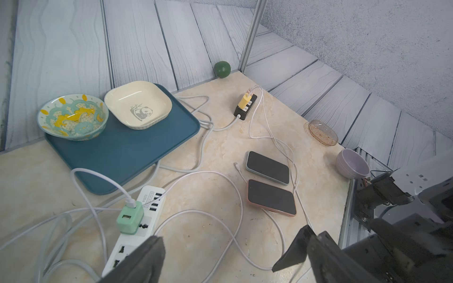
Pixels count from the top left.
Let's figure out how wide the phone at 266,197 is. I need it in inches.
2.7 in
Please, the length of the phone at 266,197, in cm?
14.0 cm
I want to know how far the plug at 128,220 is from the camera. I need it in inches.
9.9 in
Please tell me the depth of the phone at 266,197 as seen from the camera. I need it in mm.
426 mm
